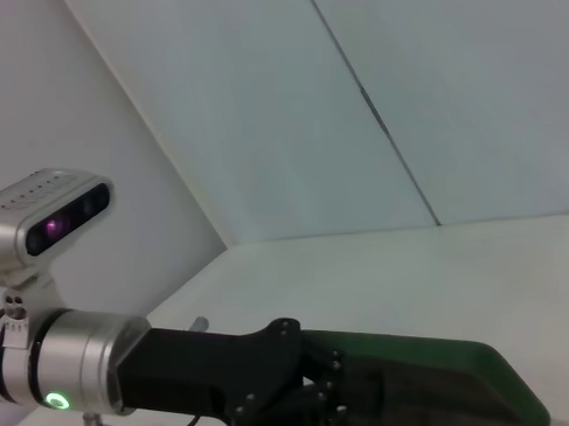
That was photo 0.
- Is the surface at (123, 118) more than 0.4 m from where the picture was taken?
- Yes
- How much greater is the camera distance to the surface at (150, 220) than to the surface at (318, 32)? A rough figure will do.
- 0.33 m
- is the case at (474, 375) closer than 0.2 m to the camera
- No
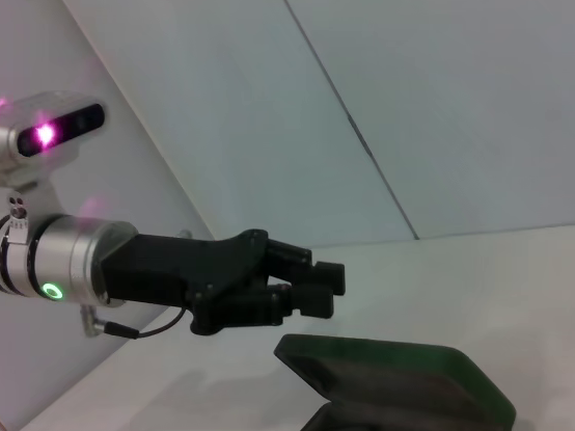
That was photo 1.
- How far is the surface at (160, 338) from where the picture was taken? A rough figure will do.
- 0.81 m
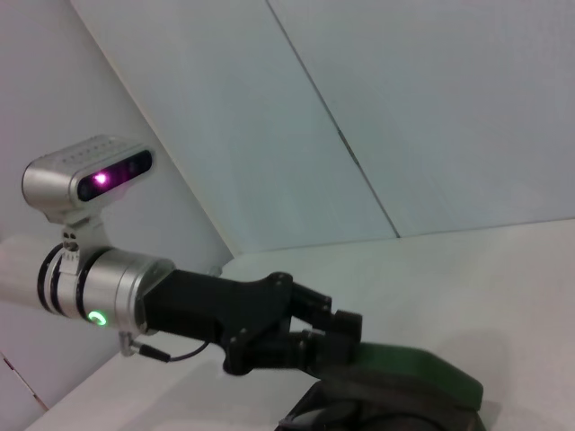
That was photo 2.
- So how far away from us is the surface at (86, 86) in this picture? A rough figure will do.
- 0.87 m
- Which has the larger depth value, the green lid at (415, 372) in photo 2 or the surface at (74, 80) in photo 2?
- The surface at (74, 80) in photo 2
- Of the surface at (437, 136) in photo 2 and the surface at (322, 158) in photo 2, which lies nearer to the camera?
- The surface at (437, 136) in photo 2
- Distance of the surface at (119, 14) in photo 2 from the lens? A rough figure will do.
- 0.76 m
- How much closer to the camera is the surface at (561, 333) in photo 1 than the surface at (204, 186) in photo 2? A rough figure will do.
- 0.46 m
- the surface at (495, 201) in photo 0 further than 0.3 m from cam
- Yes
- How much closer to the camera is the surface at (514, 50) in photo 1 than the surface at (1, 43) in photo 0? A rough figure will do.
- 0.39 m
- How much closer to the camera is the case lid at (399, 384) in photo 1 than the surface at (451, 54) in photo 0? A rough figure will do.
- 0.18 m
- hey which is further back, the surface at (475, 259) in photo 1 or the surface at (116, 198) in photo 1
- The surface at (116, 198) in photo 1
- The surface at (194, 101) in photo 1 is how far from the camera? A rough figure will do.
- 0.78 m
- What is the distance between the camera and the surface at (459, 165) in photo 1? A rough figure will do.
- 0.57 m
